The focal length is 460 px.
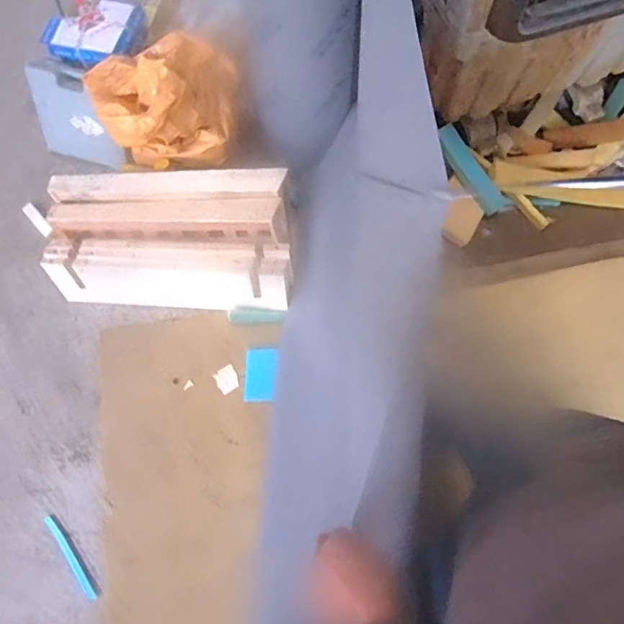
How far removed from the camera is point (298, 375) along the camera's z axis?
1.464m

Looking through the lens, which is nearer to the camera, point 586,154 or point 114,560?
point 114,560

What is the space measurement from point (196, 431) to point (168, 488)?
7.00 inches

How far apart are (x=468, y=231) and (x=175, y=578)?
1.359 m

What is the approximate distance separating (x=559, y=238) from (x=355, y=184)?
2.376 ft

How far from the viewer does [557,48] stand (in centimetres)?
154.9

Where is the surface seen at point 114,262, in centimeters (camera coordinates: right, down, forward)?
(-62.8, -15.7, 146.8)

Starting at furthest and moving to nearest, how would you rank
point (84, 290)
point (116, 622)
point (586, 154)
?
point (586, 154) > point (84, 290) > point (116, 622)

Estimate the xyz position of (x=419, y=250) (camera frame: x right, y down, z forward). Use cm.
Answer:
(34.1, -19.5, 146.6)

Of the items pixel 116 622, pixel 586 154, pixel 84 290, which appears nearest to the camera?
pixel 116 622

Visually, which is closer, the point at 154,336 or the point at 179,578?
the point at 179,578

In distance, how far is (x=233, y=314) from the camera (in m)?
1.543

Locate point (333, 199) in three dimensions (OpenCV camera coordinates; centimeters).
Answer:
(6.7, -35.4, 146.3)

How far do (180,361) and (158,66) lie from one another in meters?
0.907

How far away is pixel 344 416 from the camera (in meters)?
1.384

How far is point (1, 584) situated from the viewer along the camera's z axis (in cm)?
133.6

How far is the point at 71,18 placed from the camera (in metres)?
1.541

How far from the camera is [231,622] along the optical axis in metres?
1.345

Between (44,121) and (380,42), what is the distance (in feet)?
4.048

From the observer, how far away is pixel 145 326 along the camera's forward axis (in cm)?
156.2

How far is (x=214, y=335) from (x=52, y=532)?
0.749 m

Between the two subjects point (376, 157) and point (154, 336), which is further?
point (154, 336)

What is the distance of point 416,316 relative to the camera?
1.472 m
